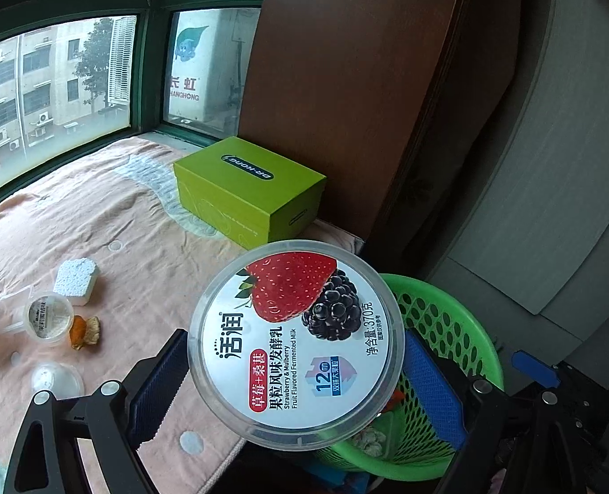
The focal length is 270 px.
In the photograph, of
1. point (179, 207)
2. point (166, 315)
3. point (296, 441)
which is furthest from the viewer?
point (179, 207)

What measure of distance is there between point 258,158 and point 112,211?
0.900 ft

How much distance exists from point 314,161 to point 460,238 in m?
0.425

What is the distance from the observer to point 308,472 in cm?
33.4

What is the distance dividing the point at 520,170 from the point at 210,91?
100.0 cm

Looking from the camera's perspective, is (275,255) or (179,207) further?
(179,207)

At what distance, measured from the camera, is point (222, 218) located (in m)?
0.393

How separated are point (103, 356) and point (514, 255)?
32.41 inches

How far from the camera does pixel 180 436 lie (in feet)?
0.621

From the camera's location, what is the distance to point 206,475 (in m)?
0.168

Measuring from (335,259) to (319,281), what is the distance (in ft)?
0.043

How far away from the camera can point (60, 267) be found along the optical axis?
257 mm

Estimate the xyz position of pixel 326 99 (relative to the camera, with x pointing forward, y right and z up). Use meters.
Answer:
(0.381, 0.035, 0.229)

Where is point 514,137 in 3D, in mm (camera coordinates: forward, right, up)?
(428, 456, 240)

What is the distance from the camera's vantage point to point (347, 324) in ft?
0.346

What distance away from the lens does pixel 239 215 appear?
0.363 metres

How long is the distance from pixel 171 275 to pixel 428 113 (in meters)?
0.431

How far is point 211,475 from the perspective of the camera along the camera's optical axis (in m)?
0.169

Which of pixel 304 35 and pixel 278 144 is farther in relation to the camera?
pixel 278 144

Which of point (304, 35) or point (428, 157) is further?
point (428, 157)

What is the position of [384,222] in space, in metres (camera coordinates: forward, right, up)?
(0.478, 0.144, 0.044)

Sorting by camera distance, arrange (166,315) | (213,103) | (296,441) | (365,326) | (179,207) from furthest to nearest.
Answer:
(213,103), (179,207), (166,315), (365,326), (296,441)

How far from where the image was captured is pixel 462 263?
0.636 metres
